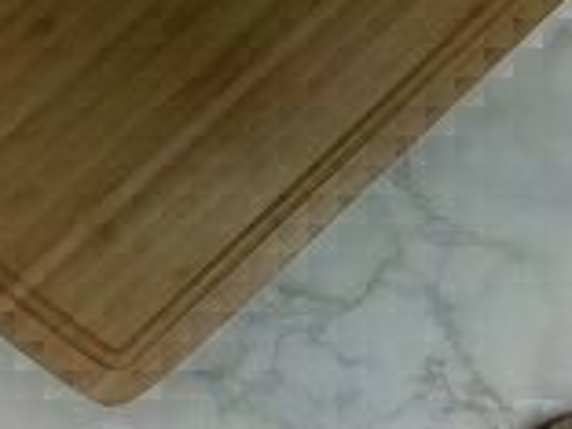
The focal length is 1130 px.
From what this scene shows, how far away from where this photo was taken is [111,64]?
1.707ft

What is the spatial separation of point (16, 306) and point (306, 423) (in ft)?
0.472

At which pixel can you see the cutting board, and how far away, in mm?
[196, 67], 522 mm

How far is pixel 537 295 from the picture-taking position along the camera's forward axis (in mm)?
533

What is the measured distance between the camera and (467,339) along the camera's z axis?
20.98 inches

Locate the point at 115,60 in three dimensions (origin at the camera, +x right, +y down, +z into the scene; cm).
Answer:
(-7.8, -7.1, 52.0)

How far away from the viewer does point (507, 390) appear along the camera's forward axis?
0.534 m

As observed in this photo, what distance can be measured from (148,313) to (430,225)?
138 millimetres

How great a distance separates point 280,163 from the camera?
1.715ft

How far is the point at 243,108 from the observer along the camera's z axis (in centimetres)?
52.2

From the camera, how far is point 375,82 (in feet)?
1.721

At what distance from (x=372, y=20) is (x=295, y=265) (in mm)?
121

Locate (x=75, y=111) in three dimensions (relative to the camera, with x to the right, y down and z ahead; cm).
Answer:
(-9.7, -4.7, 52.0)

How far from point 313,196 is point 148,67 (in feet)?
0.316

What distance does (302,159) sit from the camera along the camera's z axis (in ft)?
1.716
